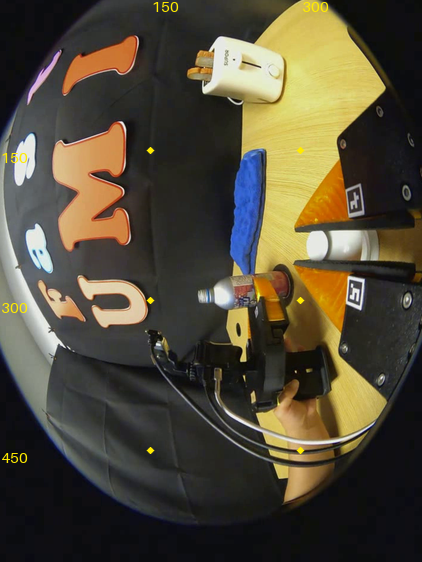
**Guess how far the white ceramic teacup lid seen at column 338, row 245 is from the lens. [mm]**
I'd estimate 92 millimeters.

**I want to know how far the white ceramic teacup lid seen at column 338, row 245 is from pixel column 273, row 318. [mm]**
Somewhere around 160 millimeters.

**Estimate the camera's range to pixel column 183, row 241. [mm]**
Somewhere near 601 millimeters.

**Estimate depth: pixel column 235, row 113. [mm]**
Around 391 millimeters.

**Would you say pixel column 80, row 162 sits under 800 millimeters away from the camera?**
Yes

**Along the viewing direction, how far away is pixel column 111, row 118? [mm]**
Roughly 281 millimeters.

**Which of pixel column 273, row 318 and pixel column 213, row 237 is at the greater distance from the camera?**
I think pixel column 213, row 237.

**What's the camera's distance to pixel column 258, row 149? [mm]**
The depth is 388 millimeters.

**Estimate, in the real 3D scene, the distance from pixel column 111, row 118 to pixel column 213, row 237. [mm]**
They're about 528 millimeters apart.

